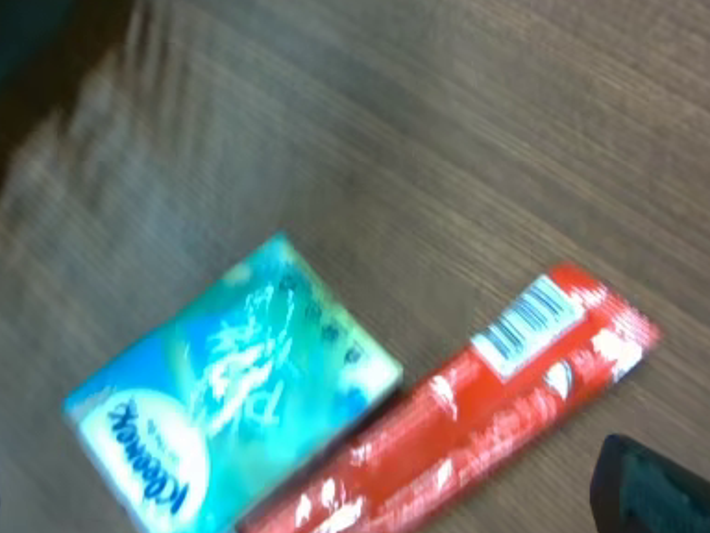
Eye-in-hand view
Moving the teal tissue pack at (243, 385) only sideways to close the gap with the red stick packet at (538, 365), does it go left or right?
right
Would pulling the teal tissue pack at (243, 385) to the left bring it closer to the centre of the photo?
no
